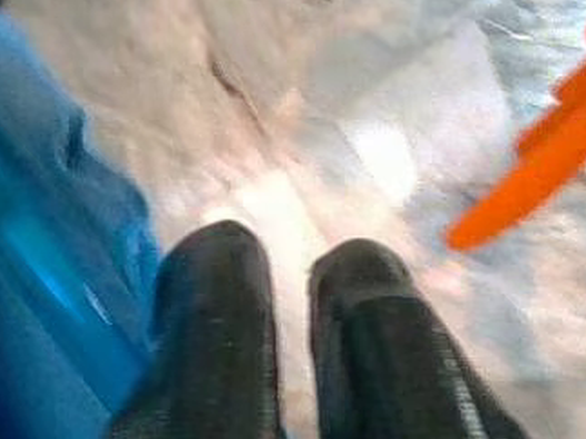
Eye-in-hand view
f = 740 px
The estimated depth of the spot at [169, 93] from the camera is 996 mm.
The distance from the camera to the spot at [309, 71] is 1096 mm.
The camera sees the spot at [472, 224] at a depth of 1033 mm.
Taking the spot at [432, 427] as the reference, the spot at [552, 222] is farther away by 1051 mm.
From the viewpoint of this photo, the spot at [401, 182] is 1055 mm away.
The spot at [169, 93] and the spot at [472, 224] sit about 453 mm from each other.
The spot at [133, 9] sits 1042 mm from the camera.
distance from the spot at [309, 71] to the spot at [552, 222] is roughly 421 mm
